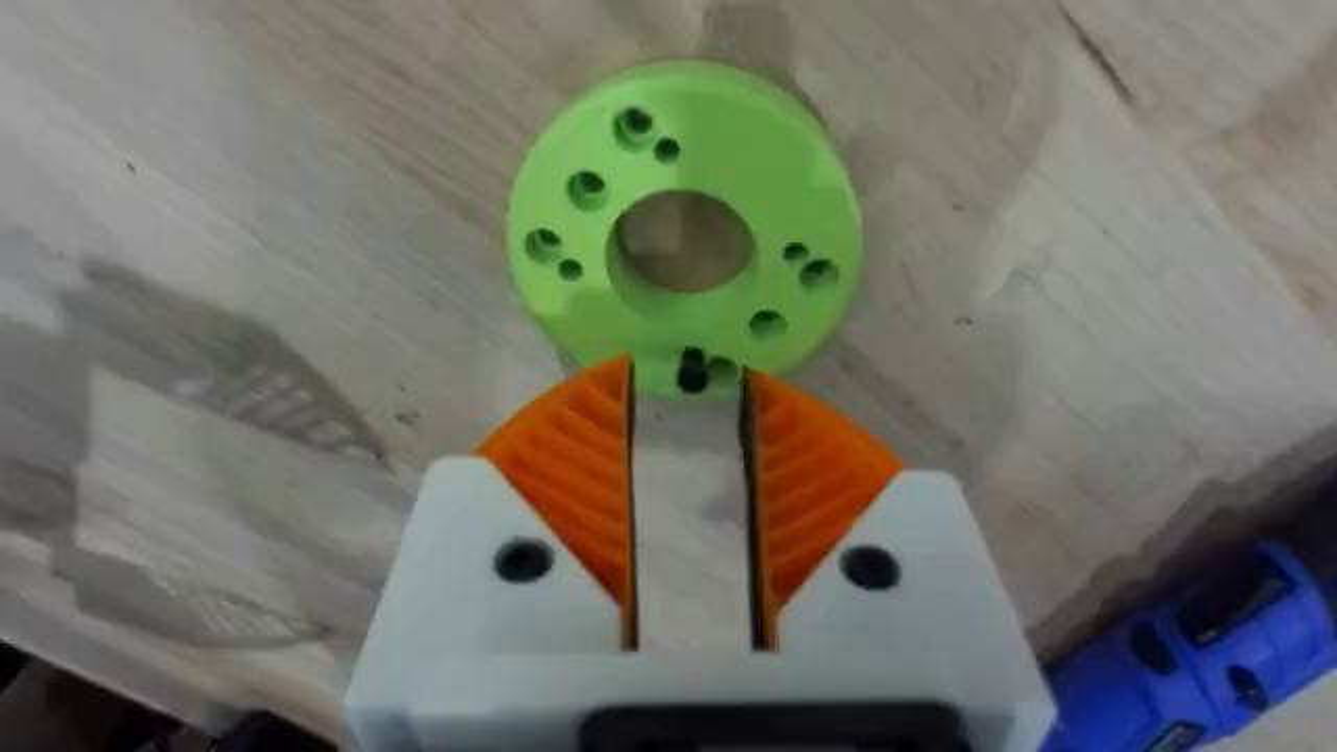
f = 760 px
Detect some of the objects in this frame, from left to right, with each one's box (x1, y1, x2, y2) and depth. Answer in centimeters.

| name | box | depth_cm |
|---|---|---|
| green disc with holes | [508, 61, 861, 397] | 17.1 |
| blue power tool | [1042, 485, 1337, 752] | 23.7 |

